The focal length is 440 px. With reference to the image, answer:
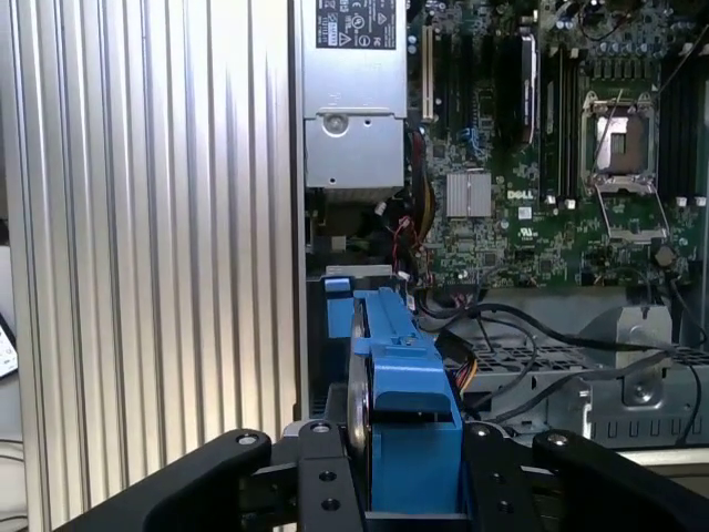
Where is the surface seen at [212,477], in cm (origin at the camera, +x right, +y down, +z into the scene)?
(-3.1, 4.4, 9.3)

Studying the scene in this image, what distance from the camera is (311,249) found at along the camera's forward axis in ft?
0.978

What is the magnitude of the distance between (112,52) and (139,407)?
349 mm

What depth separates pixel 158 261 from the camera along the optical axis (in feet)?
1.415

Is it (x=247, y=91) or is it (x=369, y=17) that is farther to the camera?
(x=247, y=91)

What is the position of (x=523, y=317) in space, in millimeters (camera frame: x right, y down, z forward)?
(169, 46, 440)

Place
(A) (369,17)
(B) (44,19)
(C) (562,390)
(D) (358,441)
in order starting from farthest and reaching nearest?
(B) (44,19)
(C) (562,390)
(A) (369,17)
(D) (358,441)

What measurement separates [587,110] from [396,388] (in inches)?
16.62

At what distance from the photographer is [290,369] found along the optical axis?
45.0 centimetres

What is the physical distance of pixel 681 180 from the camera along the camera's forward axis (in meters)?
0.433

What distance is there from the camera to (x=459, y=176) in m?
0.415

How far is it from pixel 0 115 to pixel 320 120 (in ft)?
1.156

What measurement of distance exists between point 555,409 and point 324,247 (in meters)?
0.233

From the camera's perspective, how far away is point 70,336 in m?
0.427

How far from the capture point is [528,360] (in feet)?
1.280

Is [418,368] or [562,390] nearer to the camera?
[418,368]

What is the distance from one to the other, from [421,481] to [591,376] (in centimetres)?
31.0

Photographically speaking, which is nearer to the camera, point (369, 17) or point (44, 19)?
point (369, 17)

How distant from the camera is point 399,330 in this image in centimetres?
14.9

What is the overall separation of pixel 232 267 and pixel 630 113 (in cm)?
42.5

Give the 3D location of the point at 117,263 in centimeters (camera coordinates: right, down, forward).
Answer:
(-23.4, -0.8, 42.8)

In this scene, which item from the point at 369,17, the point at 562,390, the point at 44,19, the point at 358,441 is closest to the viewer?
the point at 358,441

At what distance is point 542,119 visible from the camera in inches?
16.50
